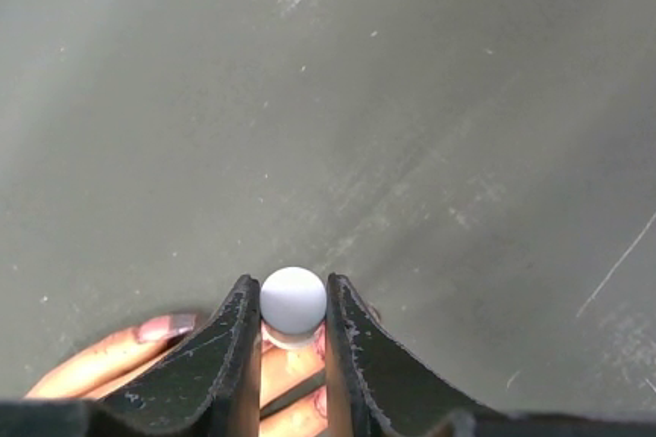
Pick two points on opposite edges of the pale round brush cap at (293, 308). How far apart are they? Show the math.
Actual span: about 1.8 cm
Endpoints: (293, 267), (293, 346)
Span in pixels = 346 - 267 = 79 px
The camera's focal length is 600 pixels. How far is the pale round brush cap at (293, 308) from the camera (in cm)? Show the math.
Depth = focal length * actual span / span in pixels = 600 * 1.8 / 79 = 13.7 cm
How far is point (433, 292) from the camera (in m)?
0.198
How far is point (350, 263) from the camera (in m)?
0.208
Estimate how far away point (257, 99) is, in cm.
21.9
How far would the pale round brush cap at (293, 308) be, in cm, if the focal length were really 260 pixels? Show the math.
Depth = focal length * actual span / span in pixels = 260 * 1.8 / 79 = 5.9 cm
